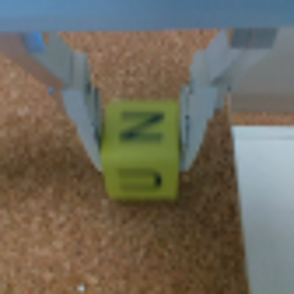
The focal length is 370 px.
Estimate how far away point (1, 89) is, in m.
0.245
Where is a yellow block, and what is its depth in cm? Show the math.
Location: (141, 148)
Edge pixels: (103, 150), (176, 150)
Size in pixels = 176 − 103 = 73 px
Real size ≈ 3.7 cm
Distance = focal length × real size ÷ size in pixels = 370 × 3.7 ÷ 73 = 18.8 cm
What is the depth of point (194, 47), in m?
0.264
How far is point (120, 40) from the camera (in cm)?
26.9
